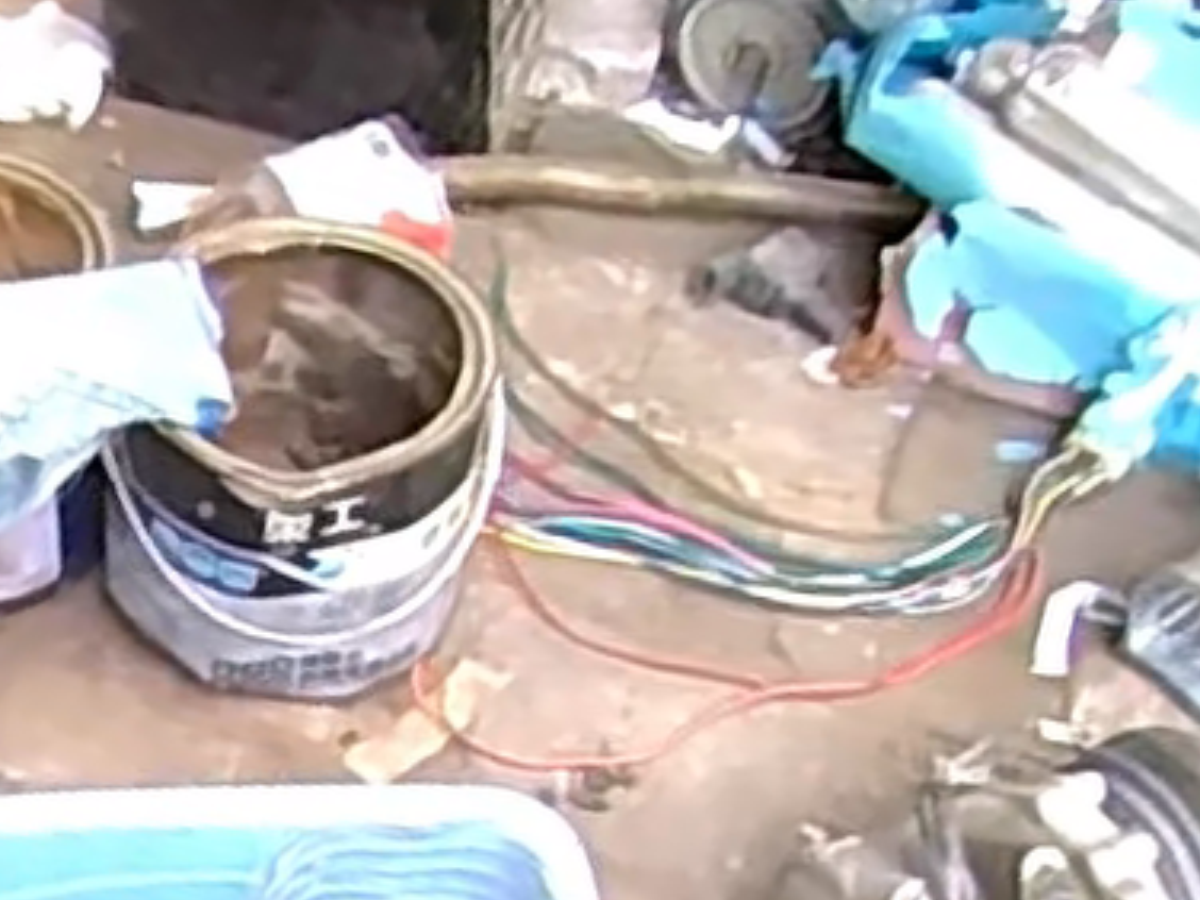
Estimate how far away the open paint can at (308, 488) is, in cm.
86.7
